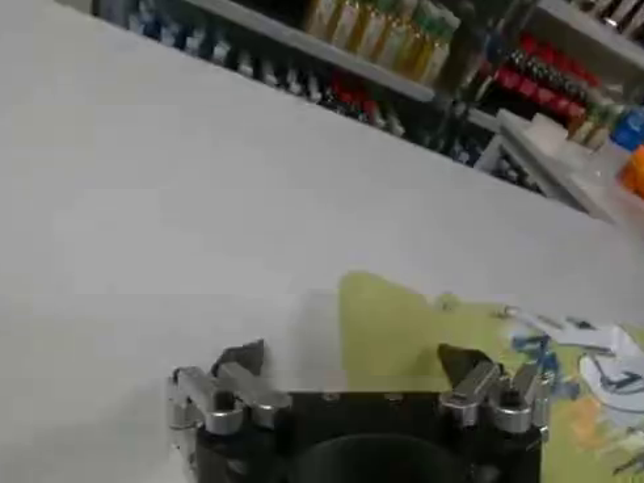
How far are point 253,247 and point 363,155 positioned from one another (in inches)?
9.90

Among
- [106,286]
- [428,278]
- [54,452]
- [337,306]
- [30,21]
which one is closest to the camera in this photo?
[54,452]

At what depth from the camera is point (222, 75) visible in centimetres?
51.5

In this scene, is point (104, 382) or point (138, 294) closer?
point (104, 382)

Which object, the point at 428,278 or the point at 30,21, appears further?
the point at 30,21

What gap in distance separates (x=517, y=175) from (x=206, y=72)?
4.168 ft

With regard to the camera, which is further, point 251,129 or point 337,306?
point 251,129

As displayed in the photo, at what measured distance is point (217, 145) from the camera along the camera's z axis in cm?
38.6

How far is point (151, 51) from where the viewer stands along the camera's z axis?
489mm

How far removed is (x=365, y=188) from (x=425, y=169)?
0.490 ft

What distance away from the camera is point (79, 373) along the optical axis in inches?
7.25

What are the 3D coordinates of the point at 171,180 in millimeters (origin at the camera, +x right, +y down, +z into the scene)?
(-110, -45, 318)

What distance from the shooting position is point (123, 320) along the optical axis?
0.213 meters

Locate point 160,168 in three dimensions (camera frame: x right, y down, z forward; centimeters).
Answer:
(-12.0, -5.4, 32.3)

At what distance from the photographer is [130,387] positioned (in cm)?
18.9

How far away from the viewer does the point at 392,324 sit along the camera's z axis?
0.292 meters

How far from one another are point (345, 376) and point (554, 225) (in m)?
0.488

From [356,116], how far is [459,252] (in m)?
0.993

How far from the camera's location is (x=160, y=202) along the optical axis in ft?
0.964

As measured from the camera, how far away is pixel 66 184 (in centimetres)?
27.0

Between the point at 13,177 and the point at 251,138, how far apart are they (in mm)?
210

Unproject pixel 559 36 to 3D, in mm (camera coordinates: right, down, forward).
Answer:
(847, -733, 1530)

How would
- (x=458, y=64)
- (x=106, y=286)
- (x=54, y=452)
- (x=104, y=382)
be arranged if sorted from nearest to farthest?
(x=54, y=452) < (x=104, y=382) < (x=106, y=286) < (x=458, y=64)
